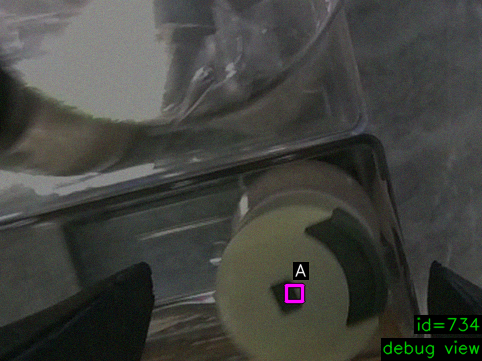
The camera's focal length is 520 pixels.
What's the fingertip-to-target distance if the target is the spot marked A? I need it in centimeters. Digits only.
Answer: 1.1
